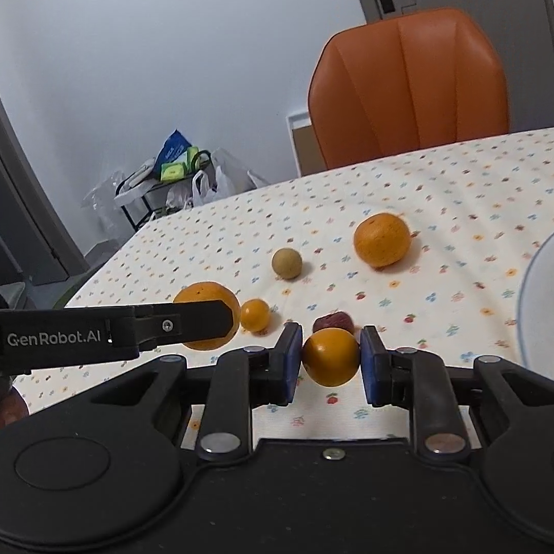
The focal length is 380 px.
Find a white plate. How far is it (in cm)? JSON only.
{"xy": [553, 252], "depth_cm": 20.0}
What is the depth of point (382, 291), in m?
0.279
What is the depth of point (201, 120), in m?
1.957
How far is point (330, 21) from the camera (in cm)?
158.9
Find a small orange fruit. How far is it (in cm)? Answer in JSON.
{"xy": [331, 356], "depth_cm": 11.9}
